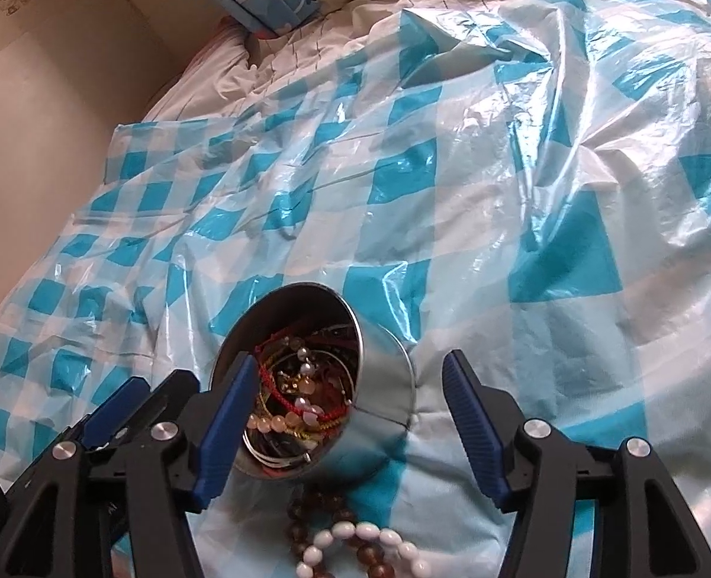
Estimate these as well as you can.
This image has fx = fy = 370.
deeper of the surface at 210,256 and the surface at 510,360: the surface at 210,256
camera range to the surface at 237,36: 71.1 centimeters
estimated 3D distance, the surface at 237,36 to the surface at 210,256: 72.3 centimeters
